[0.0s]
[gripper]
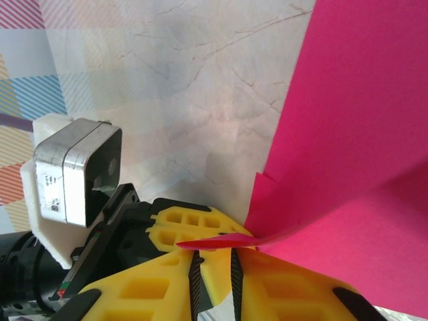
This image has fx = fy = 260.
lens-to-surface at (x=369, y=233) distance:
101 millimetres
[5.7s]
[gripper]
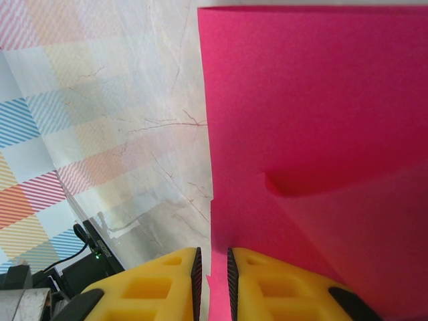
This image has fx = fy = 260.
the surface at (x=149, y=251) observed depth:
203 millimetres
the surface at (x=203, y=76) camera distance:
74 millimetres
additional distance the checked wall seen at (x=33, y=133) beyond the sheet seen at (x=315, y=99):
505 millimetres
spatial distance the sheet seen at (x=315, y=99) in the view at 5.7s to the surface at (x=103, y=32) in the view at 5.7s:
99 millimetres
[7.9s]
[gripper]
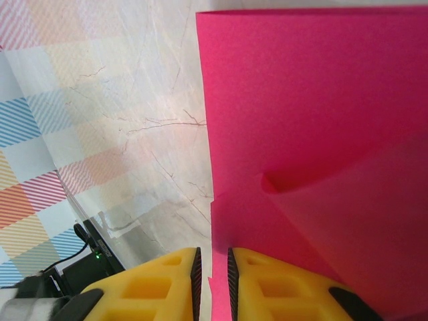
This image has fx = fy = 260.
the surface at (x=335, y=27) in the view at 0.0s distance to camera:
92 millimetres
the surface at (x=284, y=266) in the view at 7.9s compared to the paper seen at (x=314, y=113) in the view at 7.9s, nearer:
the paper seen at (x=314, y=113) in the view at 7.9s
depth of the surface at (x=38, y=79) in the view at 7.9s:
290 millimetres
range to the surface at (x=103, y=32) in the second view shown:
111 millimetres
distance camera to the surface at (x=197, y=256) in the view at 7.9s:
85 millimetres
